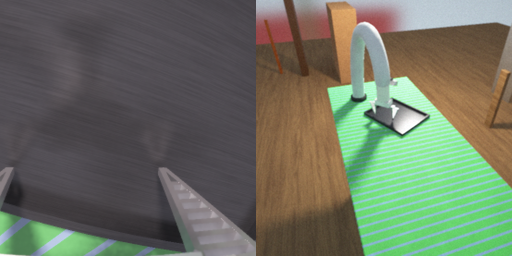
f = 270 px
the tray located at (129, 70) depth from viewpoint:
5.5 inches
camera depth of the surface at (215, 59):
5.7 inches
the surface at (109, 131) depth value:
5.9 inches
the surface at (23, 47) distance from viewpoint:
5.1 inches
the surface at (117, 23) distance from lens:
5.2 inches
